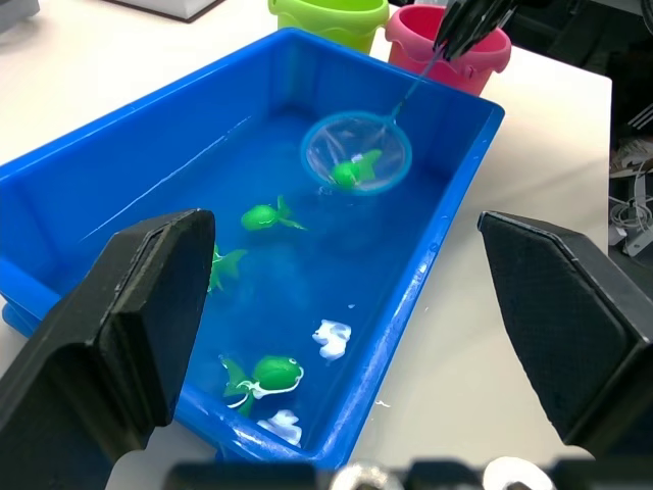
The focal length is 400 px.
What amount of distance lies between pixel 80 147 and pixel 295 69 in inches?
7.96

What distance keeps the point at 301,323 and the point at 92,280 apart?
169 mm

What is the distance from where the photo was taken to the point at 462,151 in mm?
314

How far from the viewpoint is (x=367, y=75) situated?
1.074ft

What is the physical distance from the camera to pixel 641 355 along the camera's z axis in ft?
0.180

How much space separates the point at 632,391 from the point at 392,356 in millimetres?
102

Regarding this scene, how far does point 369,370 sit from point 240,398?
0.075 meters

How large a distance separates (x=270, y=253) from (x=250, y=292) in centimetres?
3.3

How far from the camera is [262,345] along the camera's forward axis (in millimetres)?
210

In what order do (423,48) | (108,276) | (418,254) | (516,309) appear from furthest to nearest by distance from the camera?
(423,48)
(418,254)
(516,309)
(108,276)

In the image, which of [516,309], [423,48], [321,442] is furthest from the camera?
[423,48]

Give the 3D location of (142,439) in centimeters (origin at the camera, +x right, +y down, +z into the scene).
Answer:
(-3.0, 3.3, 6.6)

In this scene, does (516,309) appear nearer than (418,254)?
Yes

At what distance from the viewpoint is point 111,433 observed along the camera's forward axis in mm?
62

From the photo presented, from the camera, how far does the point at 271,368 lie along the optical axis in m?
0.197

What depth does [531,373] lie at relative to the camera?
0.079 meters

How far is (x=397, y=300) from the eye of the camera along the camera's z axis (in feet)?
0.571

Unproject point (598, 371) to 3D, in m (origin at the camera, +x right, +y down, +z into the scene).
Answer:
(0.043, 0.020, 0.061)

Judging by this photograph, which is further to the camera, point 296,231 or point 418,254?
point 296,231

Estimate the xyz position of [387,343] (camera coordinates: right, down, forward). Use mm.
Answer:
(25, 40, 158)

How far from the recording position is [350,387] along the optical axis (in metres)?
0.145

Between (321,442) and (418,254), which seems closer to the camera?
(321,442)

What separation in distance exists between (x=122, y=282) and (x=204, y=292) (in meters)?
0.030
